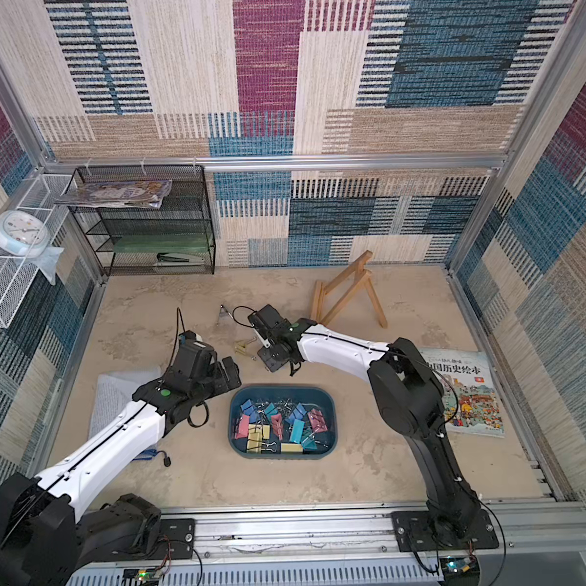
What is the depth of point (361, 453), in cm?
85.6
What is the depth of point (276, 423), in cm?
84.4
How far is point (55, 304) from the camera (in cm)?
101.5
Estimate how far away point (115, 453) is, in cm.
48.9
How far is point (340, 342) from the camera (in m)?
0.65
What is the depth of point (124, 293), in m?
1.17
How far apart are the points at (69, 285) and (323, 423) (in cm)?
81.6
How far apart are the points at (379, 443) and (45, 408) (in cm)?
84.4
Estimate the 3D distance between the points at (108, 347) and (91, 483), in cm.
64.4
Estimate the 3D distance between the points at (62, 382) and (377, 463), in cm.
84.1
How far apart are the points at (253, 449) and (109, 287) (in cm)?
70.3
